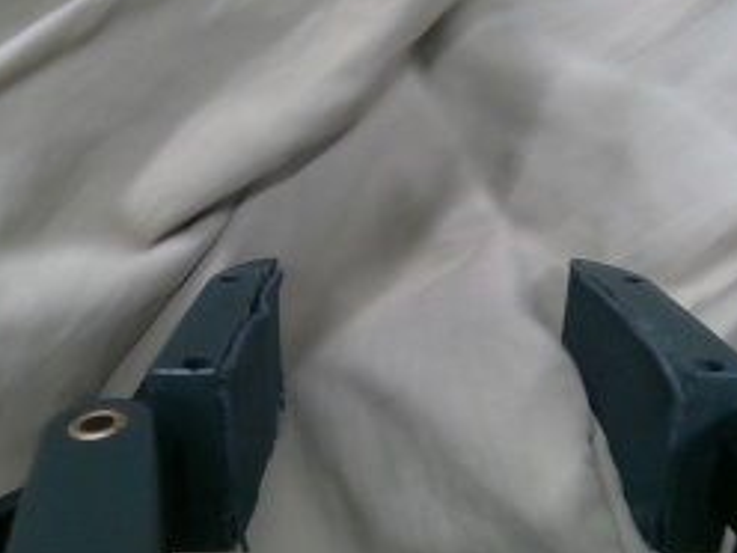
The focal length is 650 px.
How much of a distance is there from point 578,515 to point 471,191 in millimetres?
61

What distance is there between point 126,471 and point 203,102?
90 mm

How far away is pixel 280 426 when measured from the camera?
101 mm

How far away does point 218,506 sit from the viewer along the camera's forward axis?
0.07m

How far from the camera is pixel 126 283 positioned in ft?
0.35

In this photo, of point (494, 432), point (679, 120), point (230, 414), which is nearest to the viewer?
point (230, 414)

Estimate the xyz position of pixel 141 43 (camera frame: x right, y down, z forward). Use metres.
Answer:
(-0.048, -0.049, 0.134)

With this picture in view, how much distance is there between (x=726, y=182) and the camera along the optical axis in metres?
0.10

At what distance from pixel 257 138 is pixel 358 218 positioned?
0.02 meters

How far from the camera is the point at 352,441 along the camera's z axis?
0.323 feet

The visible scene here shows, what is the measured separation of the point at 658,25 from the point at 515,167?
43 millimetres

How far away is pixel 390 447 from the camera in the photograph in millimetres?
97

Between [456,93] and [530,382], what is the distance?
6.3 cm

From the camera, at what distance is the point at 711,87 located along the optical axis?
0.12m

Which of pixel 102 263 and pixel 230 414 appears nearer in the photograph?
pixel 230 414

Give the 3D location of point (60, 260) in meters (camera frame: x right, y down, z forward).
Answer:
(-0.054, -0.003, 0.112)

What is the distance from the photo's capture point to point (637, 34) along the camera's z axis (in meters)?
0.13

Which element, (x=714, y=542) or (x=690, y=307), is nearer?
(x=714, y=542)

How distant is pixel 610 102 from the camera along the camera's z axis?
0.12 meters

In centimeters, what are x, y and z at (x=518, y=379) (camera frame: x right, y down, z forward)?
(2.3, 1.5, 9.8)

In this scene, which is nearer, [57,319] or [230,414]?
[230,414]

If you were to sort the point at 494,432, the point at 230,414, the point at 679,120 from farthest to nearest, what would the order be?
the point at 679,120 > the point at 494,432 > the point at 230,414

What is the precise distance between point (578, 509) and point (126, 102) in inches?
4.34
